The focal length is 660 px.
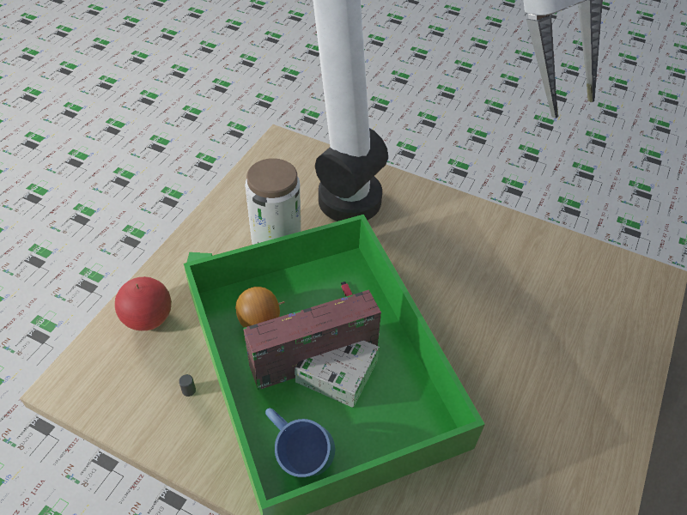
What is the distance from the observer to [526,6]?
0.75 m

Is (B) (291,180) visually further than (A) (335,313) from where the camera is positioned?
Yes

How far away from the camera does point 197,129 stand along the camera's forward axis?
2449 millimetres

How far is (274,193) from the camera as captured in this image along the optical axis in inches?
39.72

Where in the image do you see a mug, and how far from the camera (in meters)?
(302, 446), 0.882 meters

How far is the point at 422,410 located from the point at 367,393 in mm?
83

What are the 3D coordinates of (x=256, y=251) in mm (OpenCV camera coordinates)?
(-137, -10, 1043)

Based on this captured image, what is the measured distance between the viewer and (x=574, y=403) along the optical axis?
0.96 m

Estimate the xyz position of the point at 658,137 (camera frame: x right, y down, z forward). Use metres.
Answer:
(1.187, -0.452, 2.499)

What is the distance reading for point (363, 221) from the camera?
108.1 centimetres

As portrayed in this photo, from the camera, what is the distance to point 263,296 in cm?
98.1

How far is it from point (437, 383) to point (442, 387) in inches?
0.64

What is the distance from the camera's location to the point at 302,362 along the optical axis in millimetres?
942

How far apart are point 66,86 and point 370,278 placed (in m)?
2.00

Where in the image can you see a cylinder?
(187, 385)

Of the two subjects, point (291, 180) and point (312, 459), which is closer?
point (312, 459)

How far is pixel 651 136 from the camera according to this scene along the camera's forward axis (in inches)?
98.60

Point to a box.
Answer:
(309,336)

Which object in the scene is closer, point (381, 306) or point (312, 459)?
point (312, 459)

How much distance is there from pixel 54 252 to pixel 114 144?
0.52 meters
